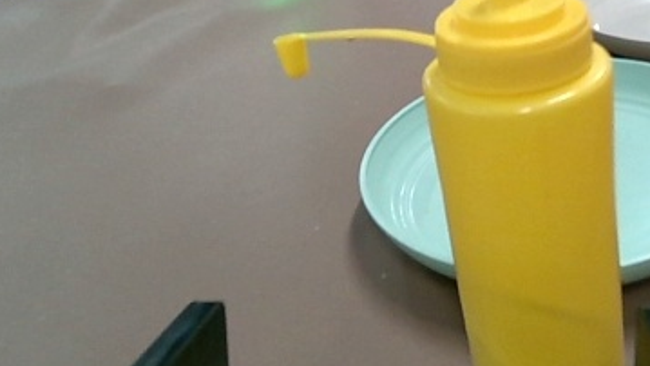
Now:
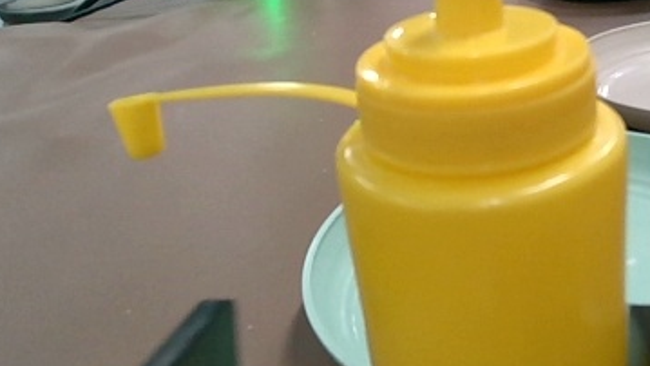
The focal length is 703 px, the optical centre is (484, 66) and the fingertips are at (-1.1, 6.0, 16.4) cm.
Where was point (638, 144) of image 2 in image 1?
[625, 69]
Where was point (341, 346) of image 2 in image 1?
[397, 231]
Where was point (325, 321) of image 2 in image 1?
[381, 213]
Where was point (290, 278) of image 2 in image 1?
[345, 186]
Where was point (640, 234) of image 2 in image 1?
[627, 142]
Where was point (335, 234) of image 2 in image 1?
[383, 146]
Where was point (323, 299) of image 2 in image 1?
[377, 197]
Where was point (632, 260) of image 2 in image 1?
[621, 156]
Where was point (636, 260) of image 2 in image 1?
[625, 161]
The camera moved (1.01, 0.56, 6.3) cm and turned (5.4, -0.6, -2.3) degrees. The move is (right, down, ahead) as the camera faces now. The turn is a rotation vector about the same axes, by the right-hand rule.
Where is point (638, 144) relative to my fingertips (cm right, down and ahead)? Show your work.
Same point in image 1: (625, 69)
Lens distortion: small
With the camera's turn undone = (625, 69) rotated by (-5.4, 0.6, 2.3) degrees = (632, 141)
Parallax in x = 632 - 638 = -6 px, too small to triangulate
Depth by eye ≈ 35.6 cm
Right of the camera = (x - centre x) × depth / focal length = (638 - 484) × 35.6 / 703 = 7.8 cm
Down from the camera = (y - centre y) × depth / focal length = (144 - 66) × 35.6 / 703 = 3.9 cm
From the fingertips = (right, down, depth) - fingertips = (7.8, 3.9, 35.6) - (-1.1, 6.0, 16.4) = (8.9, -2.1, 19.2) cm
Between the fingers? no
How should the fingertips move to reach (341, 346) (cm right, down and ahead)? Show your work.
Same point in image 1: (397, 231)
Lens distortion: small
With the camera's turn undone = (397, 231) rotated by (-5.4, 0.6, 2.3) degrees = (394, 299)
Parallax in x = 394 - 341 = 53 px
Pixels from centre = 394 - 484 = -90 px
Depth = (focal length × move right - pixels from centre × move ahead) / parallax = (703 × 1.01 - (-90) × 6.3) / 53 = (710.03 - (-567)) / 53 = 1277.03 / 53 = 24.1 cm
Right of the camera = (x - centre x) × depth / focal length = (341 - 484) × 24.1 / 703 = -4.9 cm
Down from the camera = (y - centre y) × depth / focal length = (346 - 66) × 24.1 / 703 = 9.6 cm
From the fingertips = (right, down, depth) - fingertips = (-4.9, 9.6, 24.1) - (-1.1, 6.0, 16.4) = (-3.8, 3.6, 7.7) cm
Between the fingers? no
